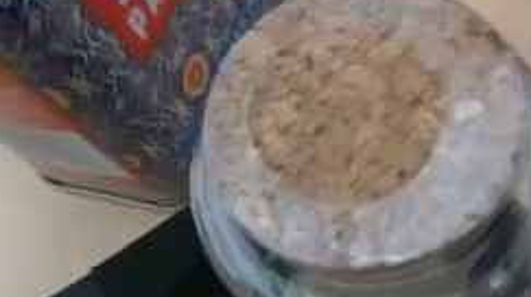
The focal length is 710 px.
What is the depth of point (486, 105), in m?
0.07
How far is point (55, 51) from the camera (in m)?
0.10
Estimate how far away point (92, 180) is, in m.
0.14
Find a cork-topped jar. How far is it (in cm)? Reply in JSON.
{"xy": [385, 180], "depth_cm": 6.8}
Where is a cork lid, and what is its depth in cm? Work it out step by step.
Position in the image: (366, 119)
Endpoints: (209, 103), (520, 151)
Apparent size = √((520 − 209)² + (151 − 103)²) = 315 px
Actual size ≈ 3.3 cm
Depth = focal length × actual size ÷ apparent size = 710 × 3.3 ÷ 315 = 7.4 cm
